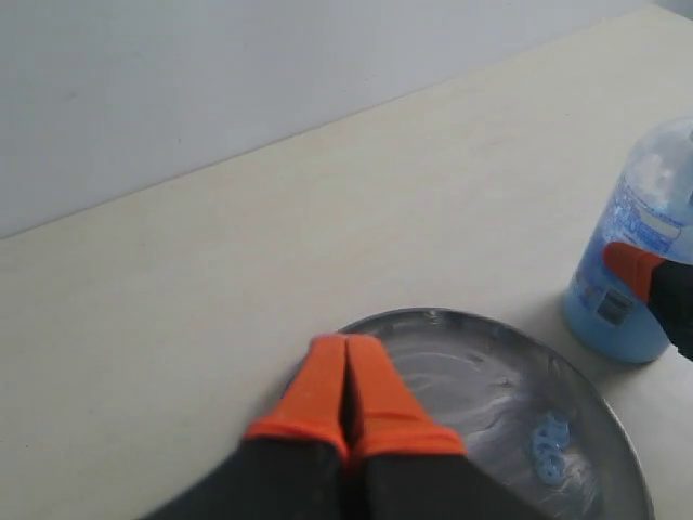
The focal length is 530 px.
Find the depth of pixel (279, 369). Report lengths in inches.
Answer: 16.9 in
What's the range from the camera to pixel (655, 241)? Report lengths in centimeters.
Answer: 33.9 cm
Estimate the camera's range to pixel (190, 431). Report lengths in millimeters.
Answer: 395 mm
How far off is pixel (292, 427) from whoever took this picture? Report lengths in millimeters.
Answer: 79 mm
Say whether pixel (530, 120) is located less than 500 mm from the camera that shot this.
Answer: No
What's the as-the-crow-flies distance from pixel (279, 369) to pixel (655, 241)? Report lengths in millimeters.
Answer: 283 mm
